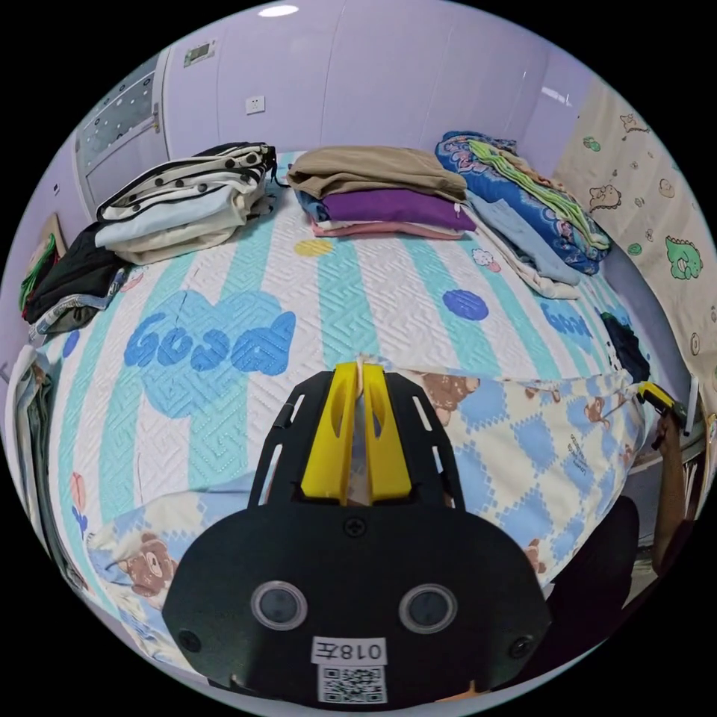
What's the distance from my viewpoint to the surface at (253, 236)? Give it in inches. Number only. 16.7
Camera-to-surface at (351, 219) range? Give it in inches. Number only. 15.4
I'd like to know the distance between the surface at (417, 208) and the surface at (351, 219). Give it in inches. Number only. 6.8
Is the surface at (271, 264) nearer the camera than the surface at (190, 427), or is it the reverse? surface at (190, 427)
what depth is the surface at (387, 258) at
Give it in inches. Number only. 17.0
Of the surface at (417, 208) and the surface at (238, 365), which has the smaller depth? surface at (238, 365)
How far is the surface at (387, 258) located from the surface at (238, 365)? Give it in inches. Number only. 14.6
